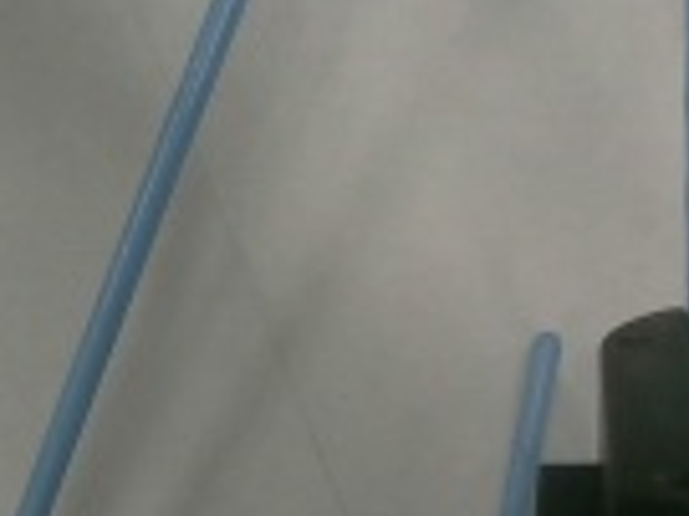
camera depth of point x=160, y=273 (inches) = 7.6
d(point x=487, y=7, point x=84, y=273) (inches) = 3.1
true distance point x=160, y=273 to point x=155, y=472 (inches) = 1.3
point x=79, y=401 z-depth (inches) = 7.5
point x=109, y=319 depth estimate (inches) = 7.6
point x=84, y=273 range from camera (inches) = 7.8
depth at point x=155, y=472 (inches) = 7.2
